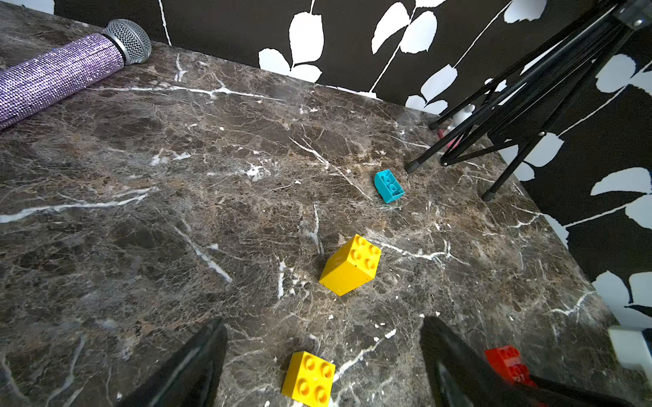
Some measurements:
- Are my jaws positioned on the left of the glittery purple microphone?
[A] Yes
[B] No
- [B] No
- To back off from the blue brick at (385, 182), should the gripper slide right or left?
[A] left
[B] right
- [A] left
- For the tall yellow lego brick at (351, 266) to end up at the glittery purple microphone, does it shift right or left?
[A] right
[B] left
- [B] left
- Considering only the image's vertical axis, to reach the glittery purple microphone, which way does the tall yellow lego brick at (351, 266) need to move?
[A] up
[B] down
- [A] up
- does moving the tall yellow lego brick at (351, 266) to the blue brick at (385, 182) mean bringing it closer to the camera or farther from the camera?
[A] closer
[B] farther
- [B] farther
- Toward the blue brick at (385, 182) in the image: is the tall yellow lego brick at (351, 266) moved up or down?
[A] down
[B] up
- [B] up
